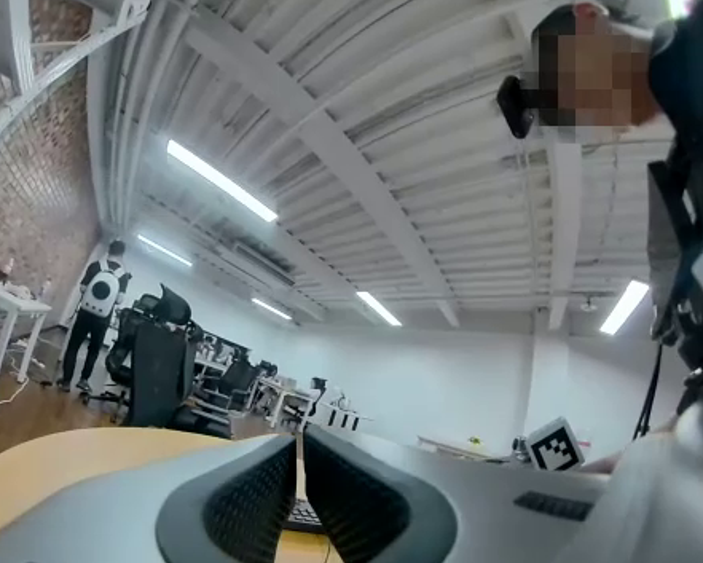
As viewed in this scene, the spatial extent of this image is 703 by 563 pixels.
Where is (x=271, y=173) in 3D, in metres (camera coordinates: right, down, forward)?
(-0.820, -1.206, 2.453)

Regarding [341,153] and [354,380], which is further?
[354,380]

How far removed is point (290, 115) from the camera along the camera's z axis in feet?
5.164

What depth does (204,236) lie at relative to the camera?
3.688 metres

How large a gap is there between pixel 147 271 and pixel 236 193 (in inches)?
121.62

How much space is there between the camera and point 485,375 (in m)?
3.502

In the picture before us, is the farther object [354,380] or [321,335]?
[321,335]

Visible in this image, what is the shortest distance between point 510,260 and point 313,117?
2.612 m

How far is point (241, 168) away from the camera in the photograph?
95.55 inches

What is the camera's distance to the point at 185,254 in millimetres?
3814

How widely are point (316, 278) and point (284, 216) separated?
1.249 metres

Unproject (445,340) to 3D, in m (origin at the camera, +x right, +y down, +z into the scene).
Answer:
(1.651, 0.980, 4.087)

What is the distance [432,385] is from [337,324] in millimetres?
2308

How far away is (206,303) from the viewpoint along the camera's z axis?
157.74 inches

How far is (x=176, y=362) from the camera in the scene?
106.6cm

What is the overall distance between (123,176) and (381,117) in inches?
115.62

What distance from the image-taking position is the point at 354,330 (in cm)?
496.4

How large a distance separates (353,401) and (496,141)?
14.261 ft

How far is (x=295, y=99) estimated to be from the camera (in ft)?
5.100

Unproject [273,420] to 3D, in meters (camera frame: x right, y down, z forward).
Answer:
(-1.258, 2.356, 3.497)

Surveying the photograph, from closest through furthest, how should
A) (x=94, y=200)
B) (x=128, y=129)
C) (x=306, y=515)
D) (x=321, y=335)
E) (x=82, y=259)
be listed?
1. (x=306, y=515)
2. (x=128, y=129)
3. (x=94, y=200)
4. (x=82, y=259)
5. (x=321, y=335)

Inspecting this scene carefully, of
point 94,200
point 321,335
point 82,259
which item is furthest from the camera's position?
point 321,335
